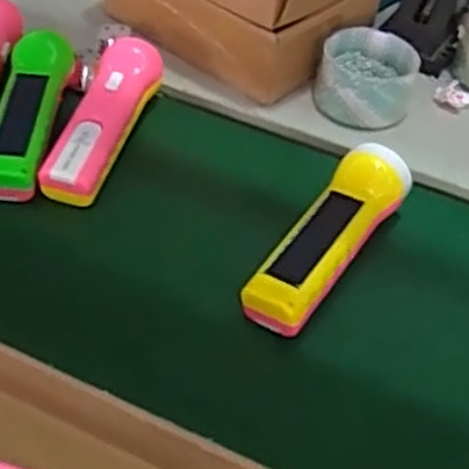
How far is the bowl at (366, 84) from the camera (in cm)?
68.7
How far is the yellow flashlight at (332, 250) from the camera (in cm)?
55.4
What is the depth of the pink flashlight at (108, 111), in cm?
63.5
